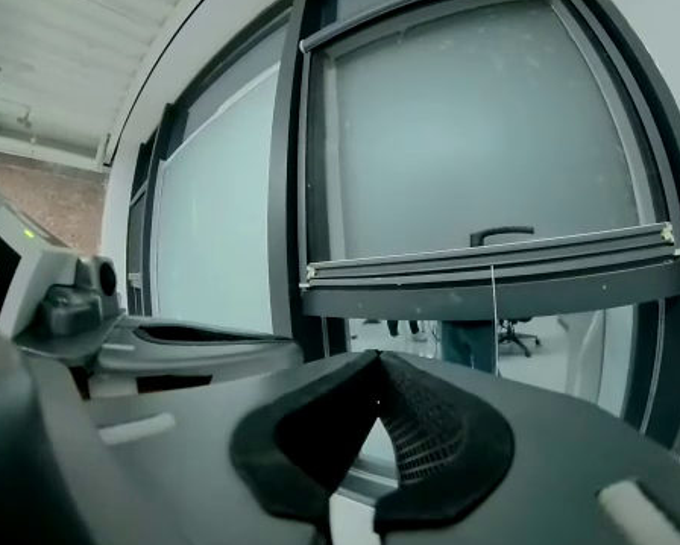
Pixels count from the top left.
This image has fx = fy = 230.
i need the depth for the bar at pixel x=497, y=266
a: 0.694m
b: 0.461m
b

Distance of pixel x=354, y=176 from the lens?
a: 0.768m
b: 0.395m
a

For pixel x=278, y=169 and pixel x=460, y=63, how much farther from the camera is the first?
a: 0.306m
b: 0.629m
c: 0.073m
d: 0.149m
a

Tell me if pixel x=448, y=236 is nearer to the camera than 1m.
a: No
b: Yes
b

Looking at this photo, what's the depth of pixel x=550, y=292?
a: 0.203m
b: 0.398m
b

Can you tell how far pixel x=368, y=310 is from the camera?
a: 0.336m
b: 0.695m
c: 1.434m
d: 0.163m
b

